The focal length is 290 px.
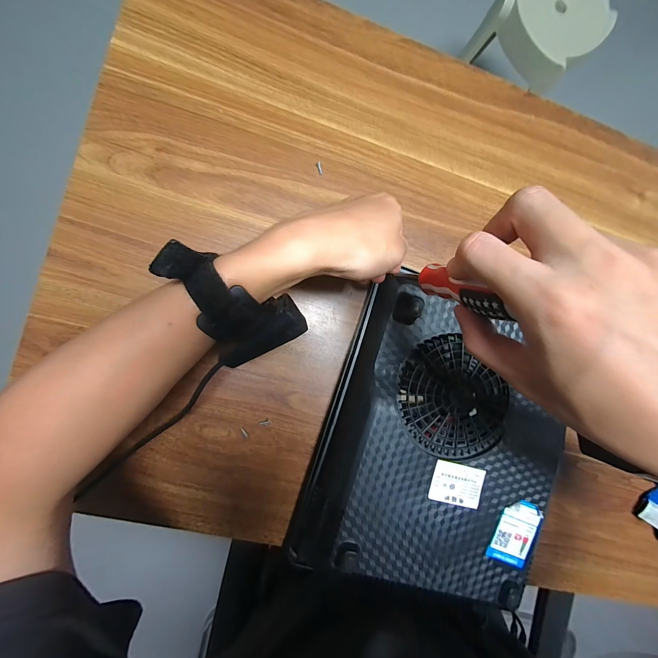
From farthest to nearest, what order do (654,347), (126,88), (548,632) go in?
(548,632), (126,88), (654,347)

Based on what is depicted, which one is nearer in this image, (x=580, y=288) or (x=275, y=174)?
(x=580, y=288)

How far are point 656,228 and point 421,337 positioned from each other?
407 mm

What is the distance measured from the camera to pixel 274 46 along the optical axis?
12.68 inches

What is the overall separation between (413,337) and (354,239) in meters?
0.154

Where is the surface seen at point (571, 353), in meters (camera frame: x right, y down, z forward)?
(0.097, 0.010, 0.118)

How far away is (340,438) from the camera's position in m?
0.315

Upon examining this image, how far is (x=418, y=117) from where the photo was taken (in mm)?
347

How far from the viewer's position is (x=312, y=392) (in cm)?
33.4

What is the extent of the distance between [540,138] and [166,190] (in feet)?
1.510

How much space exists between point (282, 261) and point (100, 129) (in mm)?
284

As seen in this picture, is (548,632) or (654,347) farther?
(548,632)

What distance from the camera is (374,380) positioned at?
0.987 feet

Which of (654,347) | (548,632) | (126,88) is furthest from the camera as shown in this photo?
(548,632)

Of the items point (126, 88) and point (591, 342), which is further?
point (126, 88)

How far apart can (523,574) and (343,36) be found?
0.620 m

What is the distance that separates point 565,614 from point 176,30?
967mm

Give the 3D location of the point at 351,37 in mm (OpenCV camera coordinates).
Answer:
(25, -330, 334)

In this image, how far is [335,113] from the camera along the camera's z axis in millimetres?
333

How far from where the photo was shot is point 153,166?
11.93 inches

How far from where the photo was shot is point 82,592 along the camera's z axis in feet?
0.628

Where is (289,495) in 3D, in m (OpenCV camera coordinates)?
(-0.044, 0.188, 0.333)

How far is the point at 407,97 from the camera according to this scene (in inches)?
13.58
